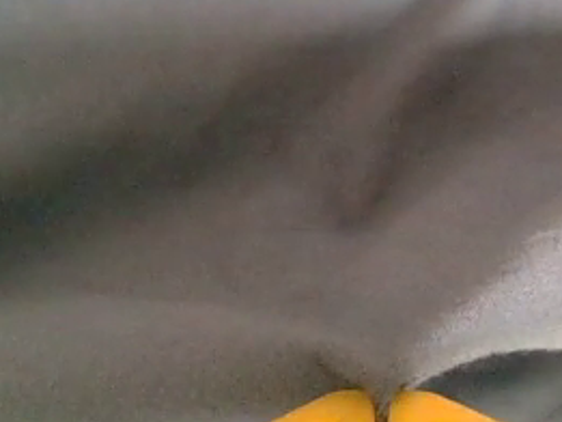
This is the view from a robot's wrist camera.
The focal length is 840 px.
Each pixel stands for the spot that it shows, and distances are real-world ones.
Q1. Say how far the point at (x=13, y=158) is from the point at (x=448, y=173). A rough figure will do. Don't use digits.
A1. Twelve centimetres.

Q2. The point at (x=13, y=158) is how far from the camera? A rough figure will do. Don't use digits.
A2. Twenty-three centimetres.

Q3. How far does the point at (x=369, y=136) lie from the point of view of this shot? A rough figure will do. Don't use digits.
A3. Twenty-five centimetres.

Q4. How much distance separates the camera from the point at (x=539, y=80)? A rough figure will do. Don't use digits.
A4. Twenty-six centimetres.

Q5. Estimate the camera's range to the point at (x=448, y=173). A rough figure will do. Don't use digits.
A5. Twenty-four centimetres.

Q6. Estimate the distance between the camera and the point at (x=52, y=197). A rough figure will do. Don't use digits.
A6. Twenty-four centimetres.

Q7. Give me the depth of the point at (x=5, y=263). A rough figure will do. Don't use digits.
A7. Twenty-four centimetres.

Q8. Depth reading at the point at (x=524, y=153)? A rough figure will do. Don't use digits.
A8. Twenty-four centimetres.

